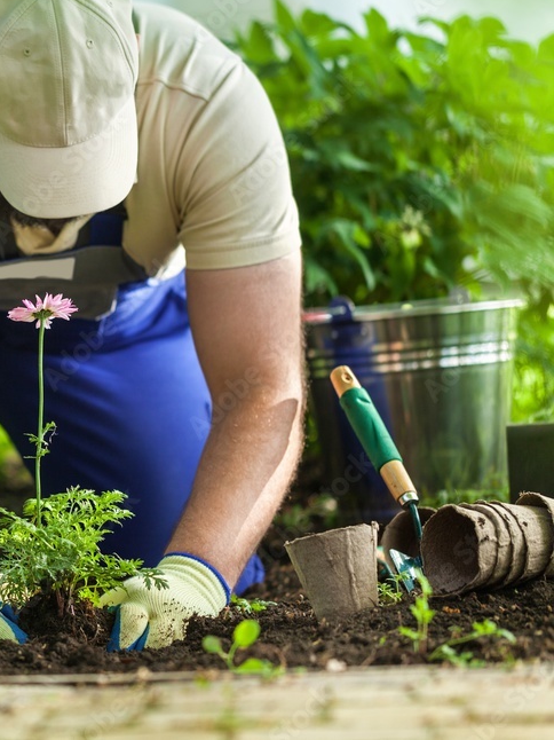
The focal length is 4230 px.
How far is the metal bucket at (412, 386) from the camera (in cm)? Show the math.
Endpoints: (384, 304), (384, 522)
True size ≈ 22.2 cm
Apparent size = 522 - 304 = 218 px
Depth = focal length × true size / apparent size = 4230 × 22.2 / 218 = 430.8 cm
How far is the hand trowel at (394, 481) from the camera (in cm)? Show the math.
Endpoints: (345, 365), (411, 589)
True size ≈ 20.4 cm
Apparent size = √((411 - 345)² + (589 - 365)²) = 234 px
Depth = focal length × true size / apparent size = 4230 × 20.4 / 234 = 368.8 cm
